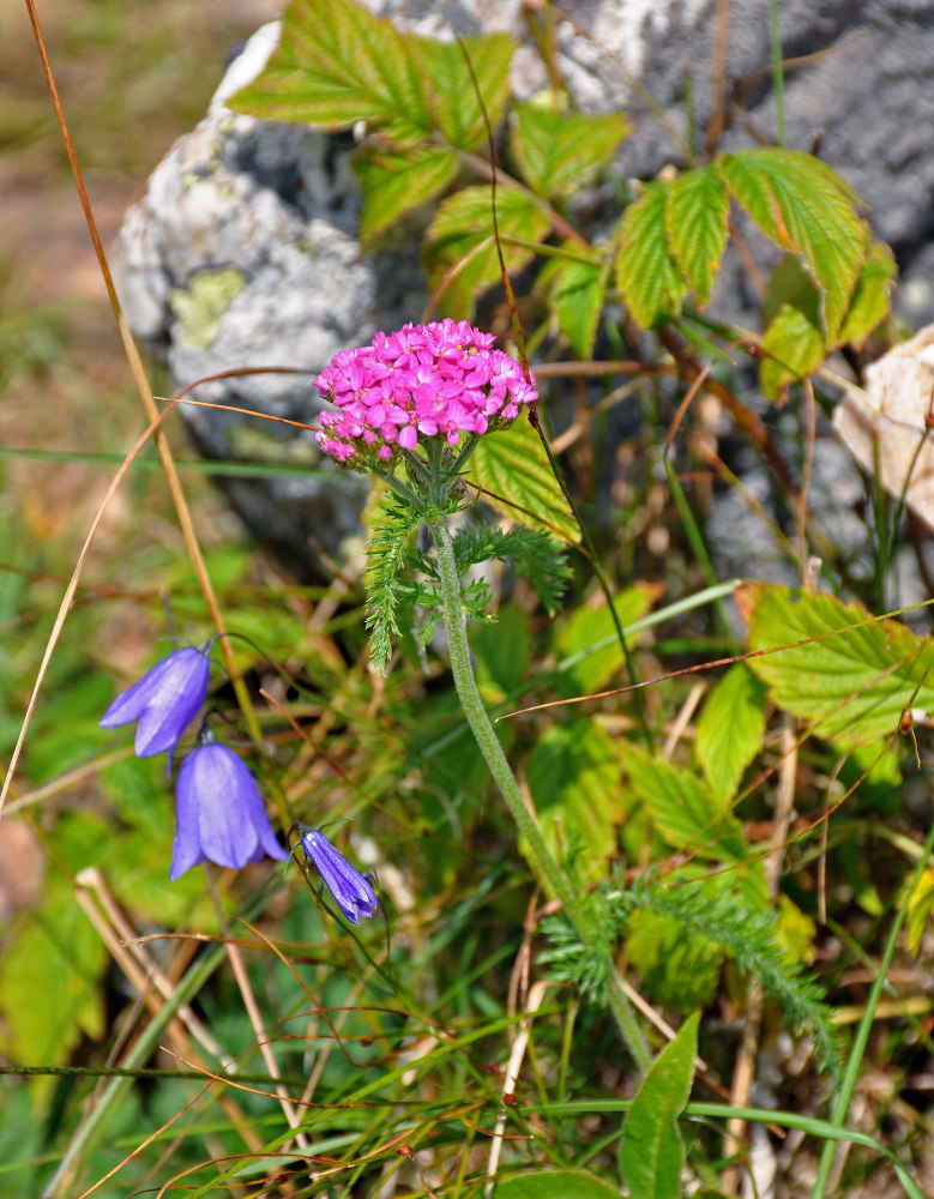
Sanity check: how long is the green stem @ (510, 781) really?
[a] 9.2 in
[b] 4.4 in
[b] 4.4 in
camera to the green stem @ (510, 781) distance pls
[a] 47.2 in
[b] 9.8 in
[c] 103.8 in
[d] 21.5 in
[b] 9.8 in
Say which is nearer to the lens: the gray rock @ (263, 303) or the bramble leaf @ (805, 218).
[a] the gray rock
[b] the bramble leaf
[b] the bramble leaf
